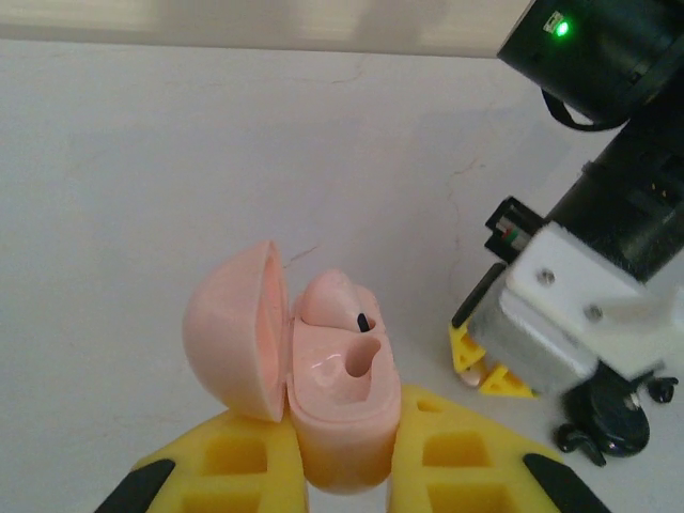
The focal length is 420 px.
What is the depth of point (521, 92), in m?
0.602
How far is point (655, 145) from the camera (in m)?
0.183
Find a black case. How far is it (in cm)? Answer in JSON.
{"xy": [615, 419], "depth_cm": 25.4}
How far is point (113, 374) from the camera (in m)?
0.209
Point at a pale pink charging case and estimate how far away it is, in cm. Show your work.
Location: (331, 369)
Endpoints: (212, 273), (394, 434)
Size in pixels = √((394 − 212)² + (434 − 273)²) = 243 px
Physical size ≈ 4.2 cm
Depth = focal length × physical size ÷ size in pixels = 420 × 4.2 ÷ 243 = 7.3 cm
